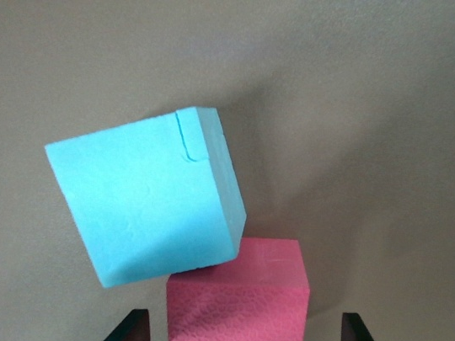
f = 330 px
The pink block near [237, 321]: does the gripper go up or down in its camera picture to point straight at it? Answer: up
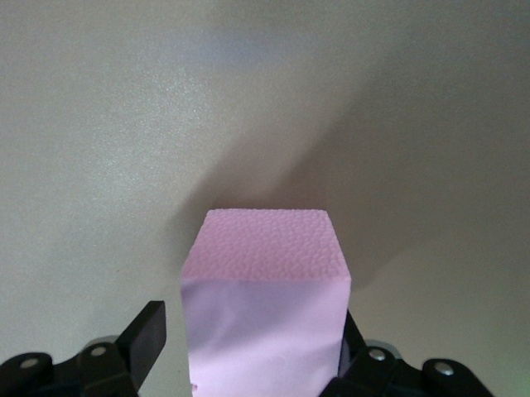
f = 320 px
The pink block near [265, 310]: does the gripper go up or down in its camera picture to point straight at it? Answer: up
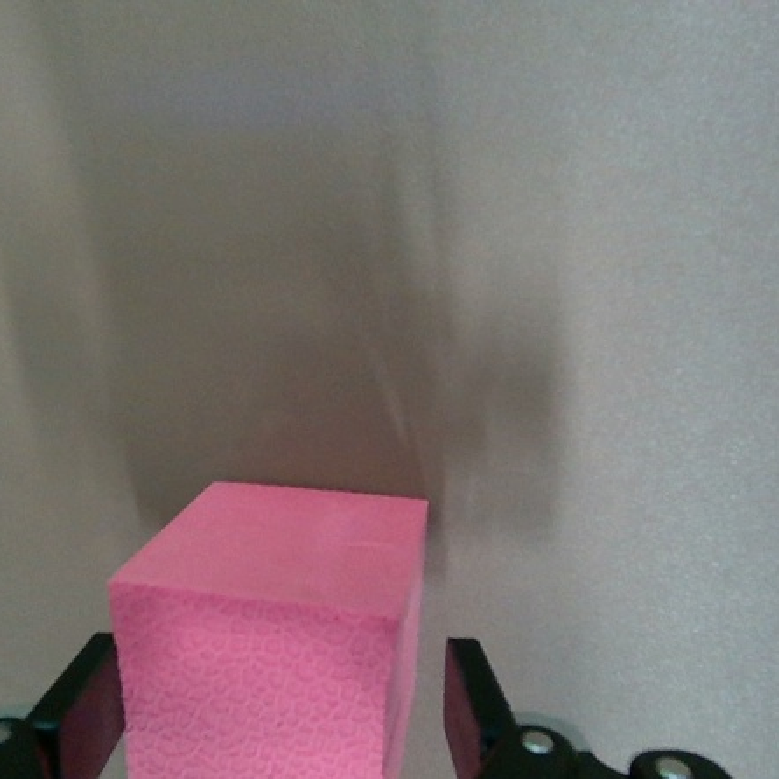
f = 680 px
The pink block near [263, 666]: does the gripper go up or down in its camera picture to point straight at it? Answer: up
